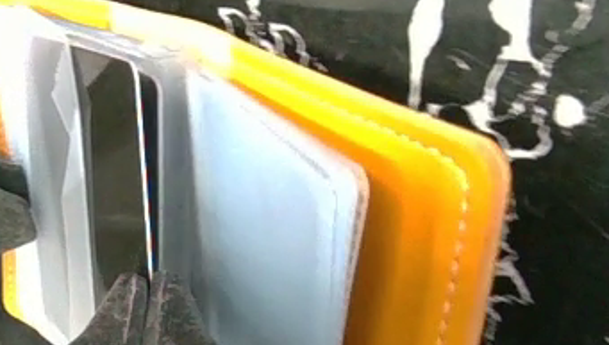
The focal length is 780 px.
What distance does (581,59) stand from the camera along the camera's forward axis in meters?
0.123

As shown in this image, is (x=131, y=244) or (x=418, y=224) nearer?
(x=418, y=224)

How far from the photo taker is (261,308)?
0.126 metres

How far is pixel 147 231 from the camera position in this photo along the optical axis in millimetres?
143

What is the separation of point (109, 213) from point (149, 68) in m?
0.035

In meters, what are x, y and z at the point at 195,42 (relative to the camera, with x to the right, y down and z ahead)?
(-0.019, -0.022, 0.133)

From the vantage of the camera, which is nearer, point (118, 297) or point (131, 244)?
point (118, 297)

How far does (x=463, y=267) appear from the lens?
10.4 centimetres

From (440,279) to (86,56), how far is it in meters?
0.081

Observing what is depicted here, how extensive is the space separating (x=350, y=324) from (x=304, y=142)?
0.028m

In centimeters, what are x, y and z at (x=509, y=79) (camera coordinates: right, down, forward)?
(3.2, -1.5, 13.0)

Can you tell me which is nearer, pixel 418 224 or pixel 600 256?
pixel 418 224

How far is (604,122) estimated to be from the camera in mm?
123

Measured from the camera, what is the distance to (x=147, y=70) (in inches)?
5.21

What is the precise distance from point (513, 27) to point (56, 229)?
0.356 ft

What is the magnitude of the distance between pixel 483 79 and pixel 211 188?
48 millimetres

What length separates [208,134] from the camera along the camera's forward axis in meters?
0.129

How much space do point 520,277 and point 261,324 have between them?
4.5 cm

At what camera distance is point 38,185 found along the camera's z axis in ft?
0.583

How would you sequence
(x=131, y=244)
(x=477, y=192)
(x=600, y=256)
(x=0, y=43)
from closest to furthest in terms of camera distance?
(x=477, y=192) < (x=600, y=256) < (x=131, y=244) < (x=0, y=43)

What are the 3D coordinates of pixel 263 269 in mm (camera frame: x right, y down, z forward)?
(-7, 15, 123)

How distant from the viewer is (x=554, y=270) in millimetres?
133

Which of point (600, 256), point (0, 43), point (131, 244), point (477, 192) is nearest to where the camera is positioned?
point (477, 192)
